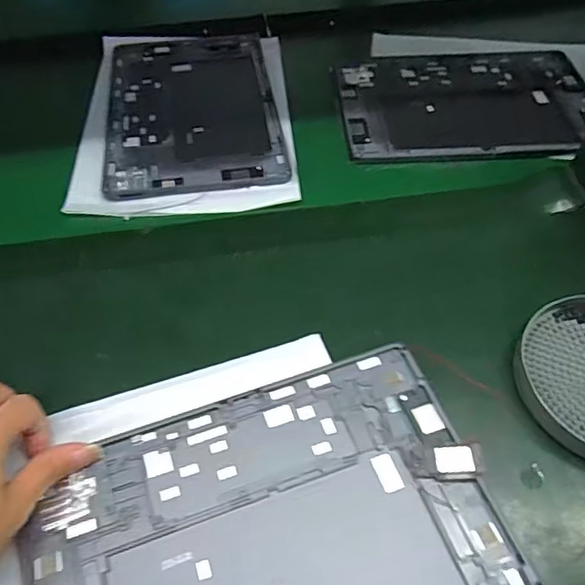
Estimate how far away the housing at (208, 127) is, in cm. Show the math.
Edge pixels: (103, 164), (290, 164)
True span ≈ 19.1 cm
Span in the image = 290 - 103 = 187 px
Focal length ≈ 530 px
Depth = focal length × true span / span in the image = 530 × 19.1 / 187 = 54.1 cm
